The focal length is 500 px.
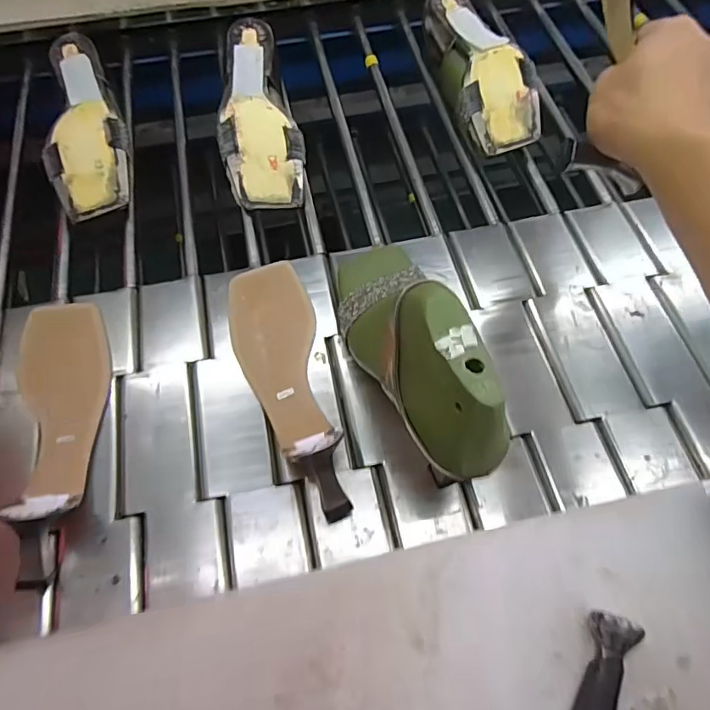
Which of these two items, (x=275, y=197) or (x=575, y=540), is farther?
(x=275, y=197)

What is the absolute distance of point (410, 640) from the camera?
299mm

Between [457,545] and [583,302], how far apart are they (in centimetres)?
28.1

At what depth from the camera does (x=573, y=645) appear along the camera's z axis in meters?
0.302

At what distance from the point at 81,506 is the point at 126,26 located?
0.642 metres

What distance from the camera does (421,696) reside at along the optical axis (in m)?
0.286

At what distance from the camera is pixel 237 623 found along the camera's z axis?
0.296m

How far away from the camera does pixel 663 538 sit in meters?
0.331

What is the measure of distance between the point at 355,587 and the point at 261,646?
0.066 metres

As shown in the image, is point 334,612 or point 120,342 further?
point 120,342

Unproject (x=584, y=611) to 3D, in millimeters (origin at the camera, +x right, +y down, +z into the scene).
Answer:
(140, 159, 310)

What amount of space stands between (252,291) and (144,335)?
11.0 cm

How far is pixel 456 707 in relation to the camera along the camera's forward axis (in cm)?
28.5

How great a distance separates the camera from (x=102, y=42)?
0.637 m

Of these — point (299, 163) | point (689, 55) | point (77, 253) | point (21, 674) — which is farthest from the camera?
point (77, 253)

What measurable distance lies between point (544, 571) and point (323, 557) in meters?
0.153

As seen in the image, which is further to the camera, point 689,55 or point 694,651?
point 689,55

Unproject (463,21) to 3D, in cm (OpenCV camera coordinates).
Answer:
(12.4, -38.8, 60.1)

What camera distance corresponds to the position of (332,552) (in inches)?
14.55

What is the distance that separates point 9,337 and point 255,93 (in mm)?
349

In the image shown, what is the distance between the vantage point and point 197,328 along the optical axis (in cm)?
46.0

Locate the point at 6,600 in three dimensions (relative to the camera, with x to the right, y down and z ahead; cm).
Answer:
(-25.4, 18.0, 34.0)

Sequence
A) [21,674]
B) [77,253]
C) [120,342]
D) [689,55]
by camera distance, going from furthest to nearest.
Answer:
[77,253], [120,342], [689,55], [21,674]
